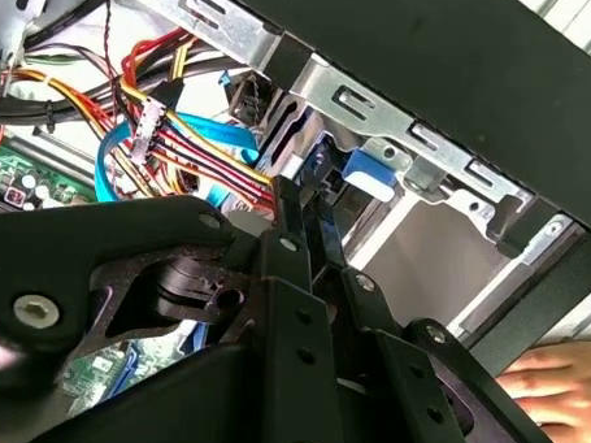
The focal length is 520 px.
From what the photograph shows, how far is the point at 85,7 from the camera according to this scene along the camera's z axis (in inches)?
10.93

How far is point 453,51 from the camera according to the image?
13.9 cm

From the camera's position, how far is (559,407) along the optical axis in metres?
0.397

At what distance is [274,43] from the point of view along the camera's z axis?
0.456 ft

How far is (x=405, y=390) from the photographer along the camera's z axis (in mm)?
88

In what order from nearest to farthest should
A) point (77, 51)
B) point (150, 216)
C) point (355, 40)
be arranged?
point (150, 216) < point (355, 40) < point (77, 51)

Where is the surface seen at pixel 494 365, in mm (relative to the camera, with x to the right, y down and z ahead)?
(72, 53, 190)

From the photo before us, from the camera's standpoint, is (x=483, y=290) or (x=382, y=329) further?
(x=483, y=290)

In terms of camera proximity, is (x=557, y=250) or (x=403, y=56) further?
(x=557, y=250)

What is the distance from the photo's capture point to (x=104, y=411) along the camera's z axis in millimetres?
66

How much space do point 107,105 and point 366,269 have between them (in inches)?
6.87

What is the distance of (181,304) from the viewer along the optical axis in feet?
0.369

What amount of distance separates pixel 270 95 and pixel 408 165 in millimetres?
127

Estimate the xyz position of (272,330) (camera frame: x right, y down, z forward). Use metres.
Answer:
(-0.004, 0.018, 0.086)

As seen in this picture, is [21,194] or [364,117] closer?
[364,117]

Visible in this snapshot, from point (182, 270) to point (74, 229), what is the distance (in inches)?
1.08

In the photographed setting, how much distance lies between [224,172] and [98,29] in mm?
166

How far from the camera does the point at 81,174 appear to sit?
0.316m

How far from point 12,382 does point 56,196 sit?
0.274 meters

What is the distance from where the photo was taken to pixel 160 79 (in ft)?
0.786

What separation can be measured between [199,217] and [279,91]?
0.166 meters

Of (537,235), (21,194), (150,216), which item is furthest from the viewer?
(21,194)

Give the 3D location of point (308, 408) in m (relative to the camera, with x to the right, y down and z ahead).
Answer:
(0.002, 0.027, 0.073)
